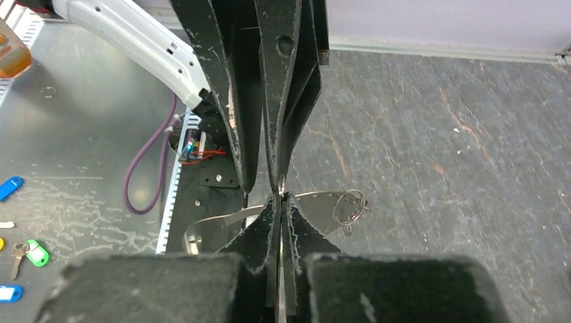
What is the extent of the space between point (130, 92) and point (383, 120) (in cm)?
48.2

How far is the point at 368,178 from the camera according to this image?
531 mm

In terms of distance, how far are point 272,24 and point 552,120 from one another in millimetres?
704

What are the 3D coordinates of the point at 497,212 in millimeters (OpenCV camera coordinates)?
(358, 86, 514)

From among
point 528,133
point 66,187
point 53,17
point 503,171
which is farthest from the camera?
point 53,17

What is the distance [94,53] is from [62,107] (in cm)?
13.4

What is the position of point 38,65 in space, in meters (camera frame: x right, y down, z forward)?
(-0.483, -0.188, 0.598)

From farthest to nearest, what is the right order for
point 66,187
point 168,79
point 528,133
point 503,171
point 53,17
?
1. point 53,17
2. point 528,133
3. point 503,171
4. point 66,187
5. point 168,79

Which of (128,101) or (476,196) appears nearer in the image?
(476,196)

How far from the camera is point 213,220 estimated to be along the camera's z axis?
1.568 feet

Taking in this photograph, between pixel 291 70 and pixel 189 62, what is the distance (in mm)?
298

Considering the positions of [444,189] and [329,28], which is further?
[329,28]

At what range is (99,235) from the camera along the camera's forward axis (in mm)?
467

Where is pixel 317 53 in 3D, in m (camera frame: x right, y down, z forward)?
(0.018, -0.061, 0.175)

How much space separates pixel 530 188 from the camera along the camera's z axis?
0.536 metres

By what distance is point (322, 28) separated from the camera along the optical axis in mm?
185

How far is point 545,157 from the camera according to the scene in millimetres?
564

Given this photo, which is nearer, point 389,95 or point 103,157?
point 103,157

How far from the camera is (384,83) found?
62.0 centimetres

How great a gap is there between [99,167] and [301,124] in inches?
18.02

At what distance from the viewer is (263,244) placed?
0.084m

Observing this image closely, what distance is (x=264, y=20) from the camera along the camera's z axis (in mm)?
136

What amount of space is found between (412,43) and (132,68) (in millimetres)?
602
